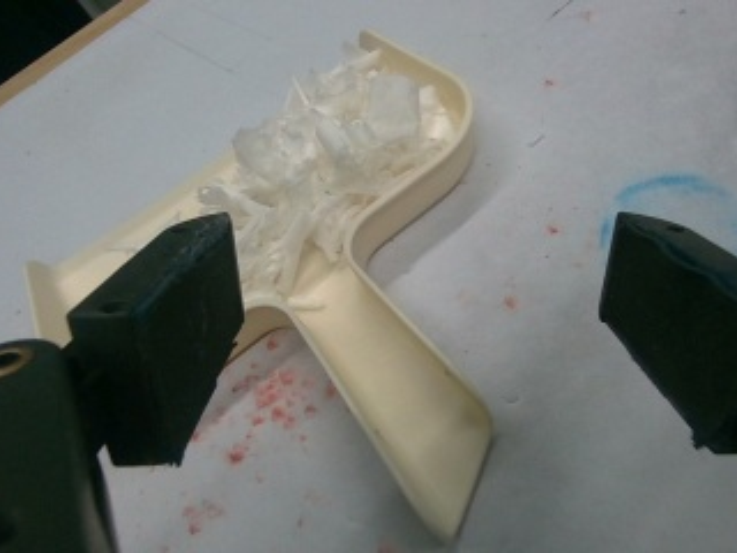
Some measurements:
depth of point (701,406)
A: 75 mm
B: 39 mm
A
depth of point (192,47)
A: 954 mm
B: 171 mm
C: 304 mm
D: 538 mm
C
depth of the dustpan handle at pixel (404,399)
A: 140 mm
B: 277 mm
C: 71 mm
A
